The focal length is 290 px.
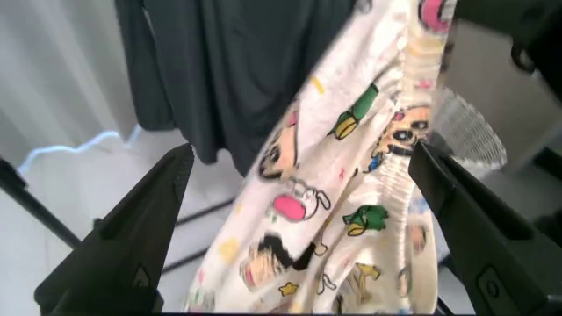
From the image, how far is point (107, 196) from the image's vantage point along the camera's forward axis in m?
1.047

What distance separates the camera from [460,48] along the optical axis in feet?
4.402

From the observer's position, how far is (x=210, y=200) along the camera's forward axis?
1071 millimetres

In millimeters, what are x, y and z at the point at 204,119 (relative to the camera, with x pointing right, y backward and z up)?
(-155, -595, 82)

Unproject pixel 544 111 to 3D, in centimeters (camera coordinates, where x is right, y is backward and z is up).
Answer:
(109.9, -116.5, 20.0)

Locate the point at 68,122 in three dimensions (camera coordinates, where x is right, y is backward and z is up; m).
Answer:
(-0.815, -1.098, 0.144)

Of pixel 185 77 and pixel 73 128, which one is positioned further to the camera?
pixel 73 128

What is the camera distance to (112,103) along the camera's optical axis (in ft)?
3.690

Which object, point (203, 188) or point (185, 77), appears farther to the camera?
point (203, 188)

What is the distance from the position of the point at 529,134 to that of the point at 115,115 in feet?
5.786

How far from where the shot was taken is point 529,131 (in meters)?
1.230

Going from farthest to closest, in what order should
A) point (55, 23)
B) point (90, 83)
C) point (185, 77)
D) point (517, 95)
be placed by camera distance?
point (517, 95)
point (90, 83)
point (55, 23)
point (185, 77)

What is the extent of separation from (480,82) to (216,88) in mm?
1333

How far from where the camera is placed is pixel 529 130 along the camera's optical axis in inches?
48.29

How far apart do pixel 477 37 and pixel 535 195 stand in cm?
75.4

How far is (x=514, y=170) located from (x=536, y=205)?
0.594 feet

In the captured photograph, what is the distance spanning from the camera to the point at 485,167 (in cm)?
70.7

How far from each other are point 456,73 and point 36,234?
1.866m

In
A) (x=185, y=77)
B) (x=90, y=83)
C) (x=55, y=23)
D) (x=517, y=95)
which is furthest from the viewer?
(x=517, y=95)

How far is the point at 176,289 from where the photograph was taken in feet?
2.814

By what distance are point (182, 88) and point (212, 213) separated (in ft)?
1.955

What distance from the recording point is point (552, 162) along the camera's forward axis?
1368 mm

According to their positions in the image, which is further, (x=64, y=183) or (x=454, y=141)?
(x=64, y=183)
